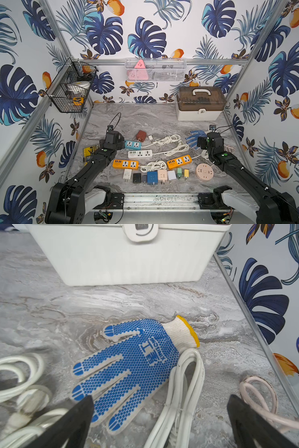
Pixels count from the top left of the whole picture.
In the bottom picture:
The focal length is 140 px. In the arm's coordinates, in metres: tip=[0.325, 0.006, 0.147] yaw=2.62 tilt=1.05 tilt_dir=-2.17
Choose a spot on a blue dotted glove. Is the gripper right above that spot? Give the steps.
Blue dotted glove: at (133, 363)
Going straight down, the gripper lands at: (151, 413)
Gap right in the image ≈ -0.034 m
Gap up in the image ≈ 0.068 m
Image right, in the arm's axes = (cos(yaw), sin(yaw)) = (cos(2.62), sin(2.62)) = (-0.867, 0.498)
Image up, in the arm's axes = (-sin(yaw), cos(yaw)) = (-0.498, -0.867)
Move = gap right × image right + gap up × image up = -0.034 × (-0.867, 0.498) + 0.068 × (-0.498, -0.867) = (-0.004, -0.076) m
Target = tip + move = (0.325, 0.006) + (-0.004, -0.076) = (0.321, -0.070) m
Distance to move = √((-0.004)² + (-0.076)²) = 0.076 m
Lined up (within 0.02 m)? 0.076 ≥ 0.02, so no
